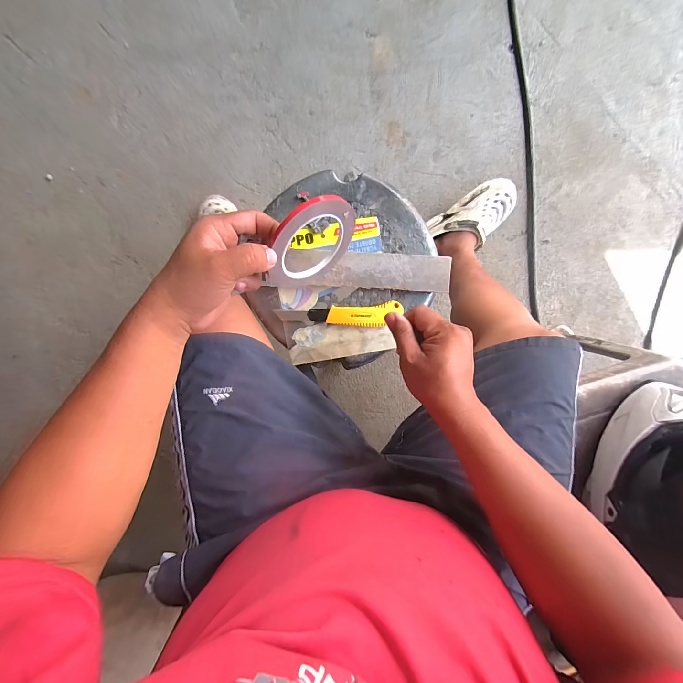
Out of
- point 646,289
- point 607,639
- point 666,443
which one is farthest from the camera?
point 646,289

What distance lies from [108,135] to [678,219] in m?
1.639

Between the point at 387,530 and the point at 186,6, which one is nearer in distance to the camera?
the point at 387,530

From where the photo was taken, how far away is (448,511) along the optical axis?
38.9 centimetres

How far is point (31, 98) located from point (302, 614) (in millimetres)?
1436

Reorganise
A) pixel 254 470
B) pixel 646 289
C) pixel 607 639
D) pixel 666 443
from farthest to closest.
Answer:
pixel 646 289, pixel 666 443, pixel 254 470, pixel 607 639

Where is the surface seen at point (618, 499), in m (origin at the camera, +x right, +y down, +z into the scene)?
(0.388, 0.221, 0.446)

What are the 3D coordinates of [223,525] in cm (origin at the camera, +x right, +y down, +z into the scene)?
(-14.1, 22.1, 38.2)

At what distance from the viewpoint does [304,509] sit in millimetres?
337

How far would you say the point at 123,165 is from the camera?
938 mm

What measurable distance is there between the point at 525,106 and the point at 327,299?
0.879 metres

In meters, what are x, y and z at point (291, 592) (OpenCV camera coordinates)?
(-0.039, 0.197, 0.250)

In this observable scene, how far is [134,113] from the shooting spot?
0.931 metres

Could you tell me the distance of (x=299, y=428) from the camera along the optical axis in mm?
442

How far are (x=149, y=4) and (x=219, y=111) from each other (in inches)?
14.77

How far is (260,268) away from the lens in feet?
0.950

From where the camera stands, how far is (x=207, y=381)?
1.302 ft

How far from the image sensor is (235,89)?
3.020ft

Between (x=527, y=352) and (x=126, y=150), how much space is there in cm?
116.5

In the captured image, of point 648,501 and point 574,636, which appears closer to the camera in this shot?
point 574,636

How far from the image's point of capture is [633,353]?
1.932 feet

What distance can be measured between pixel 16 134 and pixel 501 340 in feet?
4.663

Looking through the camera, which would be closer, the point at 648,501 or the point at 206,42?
the point at 648,501
